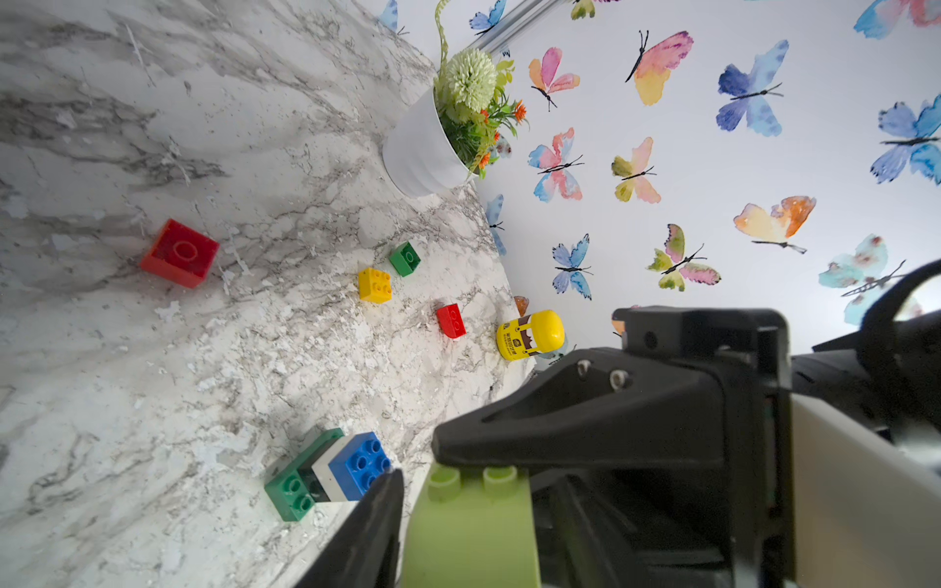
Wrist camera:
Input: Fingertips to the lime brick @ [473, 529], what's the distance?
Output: 2.3 centimetres
